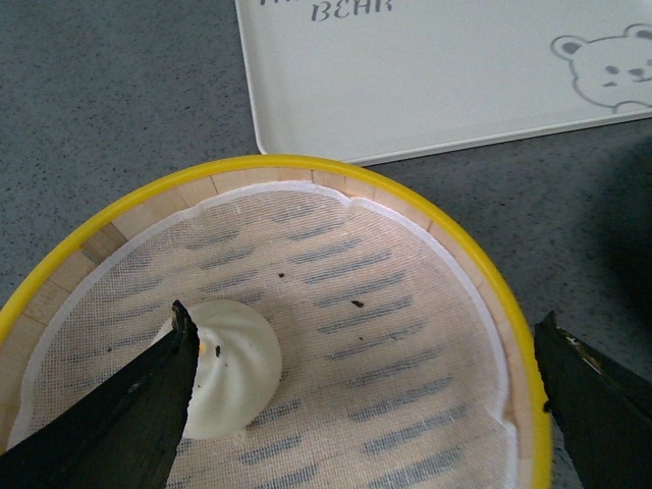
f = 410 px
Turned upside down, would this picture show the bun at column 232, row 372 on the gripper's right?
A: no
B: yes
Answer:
B: yes
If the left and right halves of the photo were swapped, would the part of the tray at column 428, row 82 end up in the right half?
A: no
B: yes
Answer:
A: no
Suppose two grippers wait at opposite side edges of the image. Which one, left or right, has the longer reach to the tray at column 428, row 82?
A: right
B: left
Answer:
B: left
